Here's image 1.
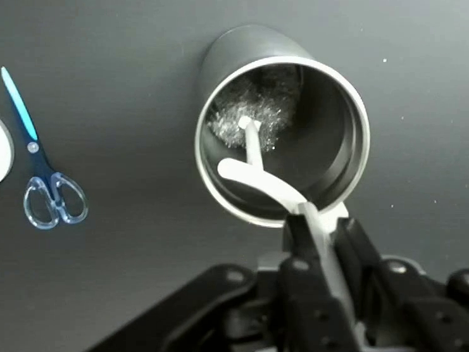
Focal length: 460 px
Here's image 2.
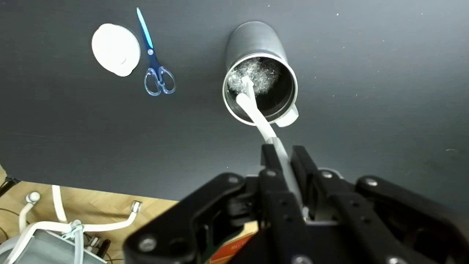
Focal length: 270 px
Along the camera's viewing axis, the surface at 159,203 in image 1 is 479 mm out.
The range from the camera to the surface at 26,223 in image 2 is 1738 mm.
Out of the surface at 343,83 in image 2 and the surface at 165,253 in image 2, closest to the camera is the surface at 165,253 in image 2.
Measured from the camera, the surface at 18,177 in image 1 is 465 mm away.
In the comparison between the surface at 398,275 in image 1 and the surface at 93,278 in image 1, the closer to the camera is the surface at 398,275 in image 1.
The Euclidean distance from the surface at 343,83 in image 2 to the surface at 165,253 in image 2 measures 522 mm.
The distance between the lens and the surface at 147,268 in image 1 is 506 mm.
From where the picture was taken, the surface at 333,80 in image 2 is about 526 mm away.
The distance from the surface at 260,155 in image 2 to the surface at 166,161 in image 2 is 222 mm.
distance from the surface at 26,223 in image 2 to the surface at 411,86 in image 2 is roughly 2188 mm
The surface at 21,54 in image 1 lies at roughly 426 mm from the camera.
